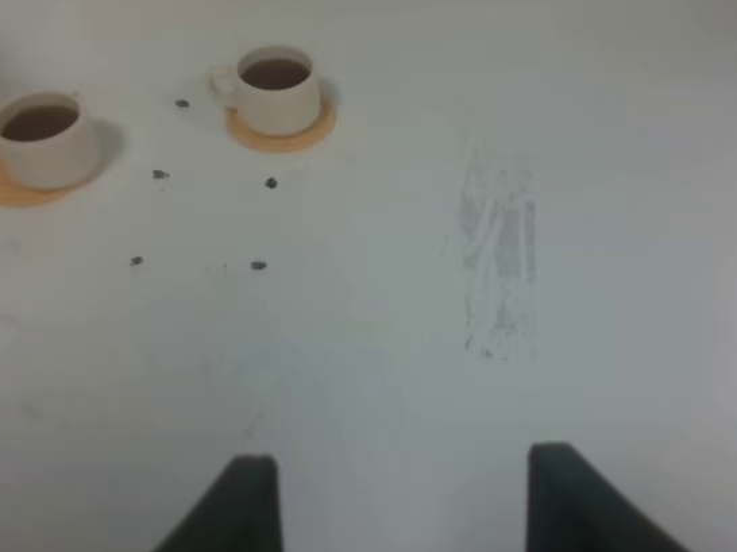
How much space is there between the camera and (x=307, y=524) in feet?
1.152

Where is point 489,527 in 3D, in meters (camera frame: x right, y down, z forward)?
(0.052, 0.108, 0.349)

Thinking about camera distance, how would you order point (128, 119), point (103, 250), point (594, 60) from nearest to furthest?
point (103, 250), point (128, 119), point (594, 60)

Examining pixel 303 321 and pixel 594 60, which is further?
pixel 594 60

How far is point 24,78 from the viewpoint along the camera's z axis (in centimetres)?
58.7

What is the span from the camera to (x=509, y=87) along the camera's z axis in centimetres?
57.8

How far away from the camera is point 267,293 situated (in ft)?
1.455

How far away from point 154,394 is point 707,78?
1.428 ft

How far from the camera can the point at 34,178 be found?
19.19 inches

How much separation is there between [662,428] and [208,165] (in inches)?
12.22

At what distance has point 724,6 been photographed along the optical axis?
2.127ft

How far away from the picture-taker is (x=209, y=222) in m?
0.483

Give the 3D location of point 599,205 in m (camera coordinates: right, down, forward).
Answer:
(0.139, -0.042, 0.490)

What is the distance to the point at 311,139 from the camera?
53.5 cm

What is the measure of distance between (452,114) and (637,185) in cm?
13.2

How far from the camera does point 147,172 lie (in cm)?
51.6

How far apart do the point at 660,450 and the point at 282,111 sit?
29.8 centimetres

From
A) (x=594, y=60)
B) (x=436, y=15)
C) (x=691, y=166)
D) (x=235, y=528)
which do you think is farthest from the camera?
(x=436, y=15)

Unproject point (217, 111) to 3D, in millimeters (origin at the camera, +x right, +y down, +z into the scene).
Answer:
(-103, -113, 560)

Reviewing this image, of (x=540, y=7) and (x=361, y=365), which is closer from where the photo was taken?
(x=361, y=365)

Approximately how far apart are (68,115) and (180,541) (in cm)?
45.9

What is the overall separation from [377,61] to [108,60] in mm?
198

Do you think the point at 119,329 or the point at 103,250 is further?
the point at 103,250
